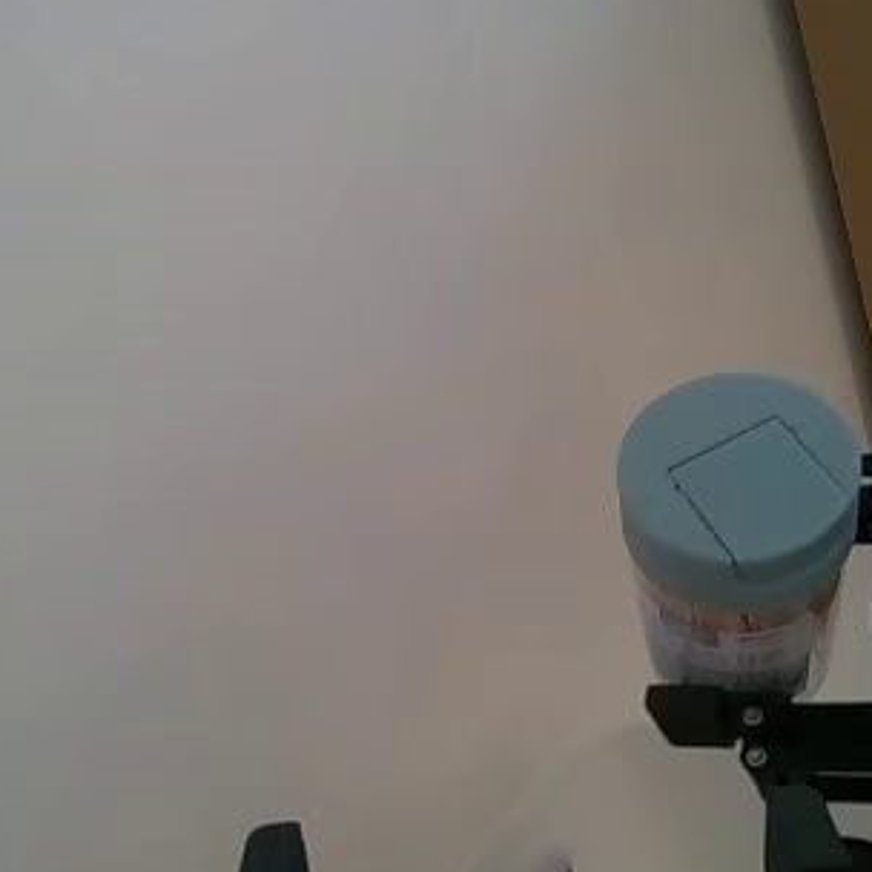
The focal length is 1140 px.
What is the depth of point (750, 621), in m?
0.24
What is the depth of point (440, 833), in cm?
58.3
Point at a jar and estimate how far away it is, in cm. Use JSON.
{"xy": [735, 466], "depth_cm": 23.3}
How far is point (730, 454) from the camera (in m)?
0.23
